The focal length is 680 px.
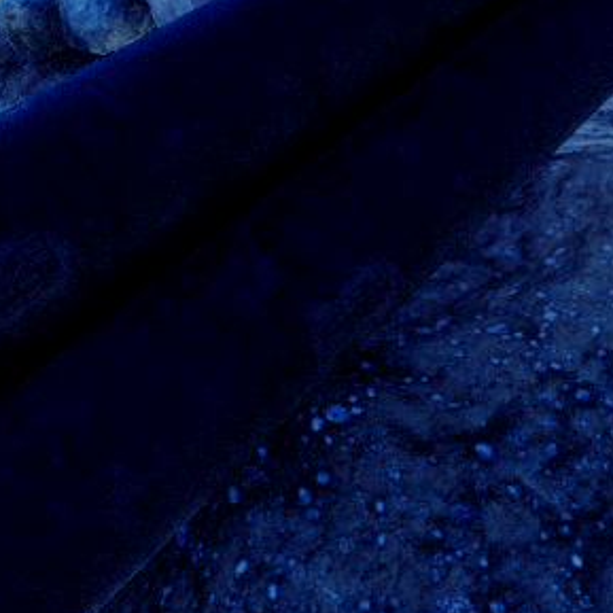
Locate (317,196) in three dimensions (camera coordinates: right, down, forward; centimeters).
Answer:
(3, -42, 248)

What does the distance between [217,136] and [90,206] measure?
481 millimetres

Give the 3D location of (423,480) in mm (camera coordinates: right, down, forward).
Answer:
(452, 665, 2798)

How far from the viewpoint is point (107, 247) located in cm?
200

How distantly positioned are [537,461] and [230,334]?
4.70 ft

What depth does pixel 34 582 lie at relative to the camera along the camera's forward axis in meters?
1.84

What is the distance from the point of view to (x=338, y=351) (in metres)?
2.43

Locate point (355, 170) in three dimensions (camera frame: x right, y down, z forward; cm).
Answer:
(18, -53, 256)

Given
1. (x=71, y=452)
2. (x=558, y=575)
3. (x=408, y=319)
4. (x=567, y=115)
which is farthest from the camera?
(x=408, y=319)

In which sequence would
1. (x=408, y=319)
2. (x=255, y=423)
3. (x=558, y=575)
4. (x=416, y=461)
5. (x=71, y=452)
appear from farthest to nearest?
(x=408, y=319), (x=416, y=461), (x=558, y=575), (x=255, y=423), (x=71, y=452)

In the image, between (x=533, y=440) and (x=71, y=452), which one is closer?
(x=71, y=452)

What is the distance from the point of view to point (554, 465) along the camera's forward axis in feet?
9.22

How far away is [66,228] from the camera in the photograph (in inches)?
74.4

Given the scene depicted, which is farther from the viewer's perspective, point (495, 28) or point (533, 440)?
point (495, 28)

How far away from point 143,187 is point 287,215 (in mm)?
598

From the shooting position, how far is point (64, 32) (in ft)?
19.7

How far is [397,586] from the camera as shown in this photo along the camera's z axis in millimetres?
2570

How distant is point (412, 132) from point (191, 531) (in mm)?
1806

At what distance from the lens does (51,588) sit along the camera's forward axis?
1872 mm

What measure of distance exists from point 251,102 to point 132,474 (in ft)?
3.99

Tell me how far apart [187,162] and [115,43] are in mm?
4265

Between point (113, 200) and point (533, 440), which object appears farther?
point (533, 440)

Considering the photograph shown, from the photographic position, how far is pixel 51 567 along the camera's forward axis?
73.4 inches
